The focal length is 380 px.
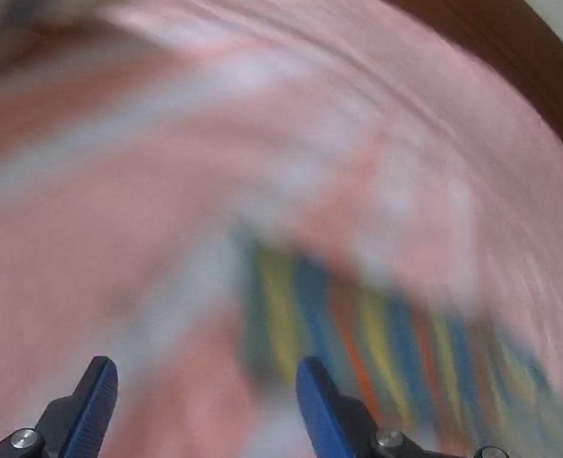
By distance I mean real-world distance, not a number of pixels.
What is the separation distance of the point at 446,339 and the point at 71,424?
266 mm

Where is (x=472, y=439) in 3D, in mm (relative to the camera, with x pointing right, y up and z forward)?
(150, -146, 221)

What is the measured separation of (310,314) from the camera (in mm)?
197

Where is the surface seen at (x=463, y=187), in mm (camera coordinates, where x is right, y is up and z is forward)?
(266, 64, 499)

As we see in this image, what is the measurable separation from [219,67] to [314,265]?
0.666 ft

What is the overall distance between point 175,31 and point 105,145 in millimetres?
199

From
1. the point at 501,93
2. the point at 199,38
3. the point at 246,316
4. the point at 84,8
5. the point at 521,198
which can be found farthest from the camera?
the point at 501,93

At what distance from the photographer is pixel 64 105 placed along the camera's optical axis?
19.1 centimetres

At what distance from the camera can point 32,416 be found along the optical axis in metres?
0.097

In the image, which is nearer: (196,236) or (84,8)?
(196,236)

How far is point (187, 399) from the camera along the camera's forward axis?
13.7 centimetres

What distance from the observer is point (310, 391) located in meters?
0.101

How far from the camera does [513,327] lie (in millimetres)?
361

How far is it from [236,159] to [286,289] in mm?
95

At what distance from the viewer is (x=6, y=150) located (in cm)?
15.1

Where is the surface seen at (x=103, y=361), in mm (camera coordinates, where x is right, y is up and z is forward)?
(-52, -39, 97)

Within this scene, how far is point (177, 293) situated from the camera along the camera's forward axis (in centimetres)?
16.3

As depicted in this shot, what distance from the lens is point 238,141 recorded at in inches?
10.08

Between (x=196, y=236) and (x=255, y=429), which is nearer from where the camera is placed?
(x=255, y=429)

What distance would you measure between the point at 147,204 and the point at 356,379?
14.5 centimetres

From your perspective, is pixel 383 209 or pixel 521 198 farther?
pixel 521 198

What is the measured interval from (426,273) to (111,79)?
0.281 meters

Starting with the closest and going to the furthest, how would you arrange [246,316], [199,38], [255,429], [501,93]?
[255,429]
[246,316]
[199,38]
[501,93]
